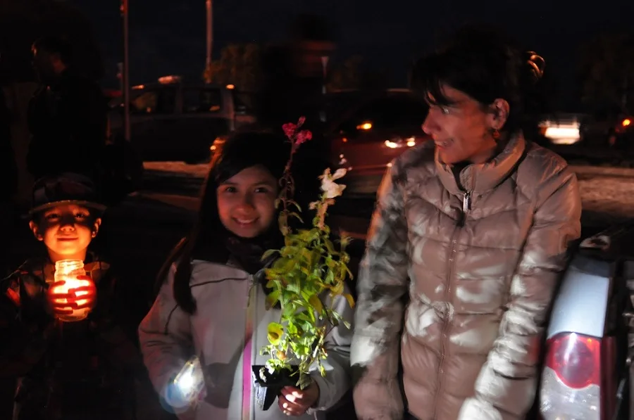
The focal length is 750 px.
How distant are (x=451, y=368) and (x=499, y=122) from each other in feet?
2.58

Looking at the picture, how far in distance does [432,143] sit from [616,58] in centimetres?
6033

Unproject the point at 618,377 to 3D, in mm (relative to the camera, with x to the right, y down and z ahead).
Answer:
(920, 511, 2291)

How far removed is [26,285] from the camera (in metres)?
3.16

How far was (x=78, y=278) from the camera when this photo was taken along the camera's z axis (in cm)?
301

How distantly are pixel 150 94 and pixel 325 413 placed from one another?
15.3m

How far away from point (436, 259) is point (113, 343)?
64.5 inches

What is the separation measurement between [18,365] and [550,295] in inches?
83.5

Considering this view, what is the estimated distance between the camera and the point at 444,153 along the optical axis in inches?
93.1

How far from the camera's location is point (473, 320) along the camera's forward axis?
7.55 feet

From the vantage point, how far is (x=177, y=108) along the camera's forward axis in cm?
1680

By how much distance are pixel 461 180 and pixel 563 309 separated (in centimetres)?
49

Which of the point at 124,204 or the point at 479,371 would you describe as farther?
the point at 124,204

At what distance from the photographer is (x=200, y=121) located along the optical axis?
16.7m

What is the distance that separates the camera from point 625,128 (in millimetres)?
36250

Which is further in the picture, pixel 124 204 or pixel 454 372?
pixel 124 204

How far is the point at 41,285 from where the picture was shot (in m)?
3.18

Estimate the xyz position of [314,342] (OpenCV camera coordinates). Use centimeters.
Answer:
(-1, 41, 232)

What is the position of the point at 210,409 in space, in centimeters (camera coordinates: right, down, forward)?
(-37, 69, 261)

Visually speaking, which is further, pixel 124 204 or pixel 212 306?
pixel 124 204

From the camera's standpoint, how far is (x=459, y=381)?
2.35 m
